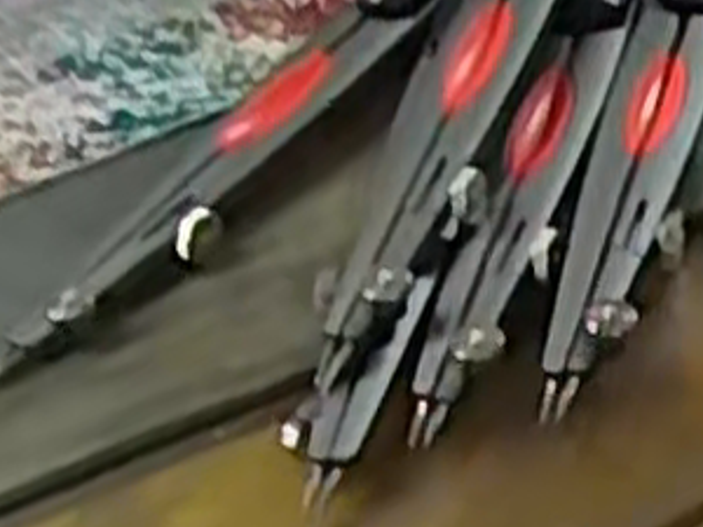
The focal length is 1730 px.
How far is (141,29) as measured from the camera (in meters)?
0.306

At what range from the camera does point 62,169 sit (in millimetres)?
278

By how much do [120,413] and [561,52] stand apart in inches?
3.50

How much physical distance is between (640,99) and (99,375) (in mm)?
87

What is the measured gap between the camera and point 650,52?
26.3 centimetres

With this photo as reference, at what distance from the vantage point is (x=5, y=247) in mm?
264

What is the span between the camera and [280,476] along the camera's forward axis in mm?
216

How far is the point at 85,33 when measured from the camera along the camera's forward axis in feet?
1.007

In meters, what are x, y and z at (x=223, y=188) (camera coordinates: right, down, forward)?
(-0.019, -0.011, 0.259)

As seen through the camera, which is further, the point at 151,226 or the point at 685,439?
the point at 151,226

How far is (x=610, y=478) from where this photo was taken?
0.208m

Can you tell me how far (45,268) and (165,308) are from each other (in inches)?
0.85

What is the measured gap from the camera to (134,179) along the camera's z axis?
0.271 meters

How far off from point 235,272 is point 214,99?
46 mm

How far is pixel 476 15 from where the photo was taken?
0.259 m

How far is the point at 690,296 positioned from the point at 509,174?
1.26 inches

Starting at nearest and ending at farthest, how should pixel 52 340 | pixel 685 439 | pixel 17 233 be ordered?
1. pixel 685 439
2. pixel 52 340
3. pixel 17 233

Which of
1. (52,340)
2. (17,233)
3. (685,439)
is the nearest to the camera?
(685,439)

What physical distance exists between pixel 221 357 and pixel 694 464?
66 mm

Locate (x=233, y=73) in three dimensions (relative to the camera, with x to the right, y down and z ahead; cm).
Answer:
(-2.0, -3.2, 29.0)

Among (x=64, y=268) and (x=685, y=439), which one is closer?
(x=685, y=439)

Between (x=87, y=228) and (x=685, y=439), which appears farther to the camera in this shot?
(x=87, y=228)

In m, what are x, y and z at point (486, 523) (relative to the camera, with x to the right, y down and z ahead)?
(0.016, 0.031, 0.205)
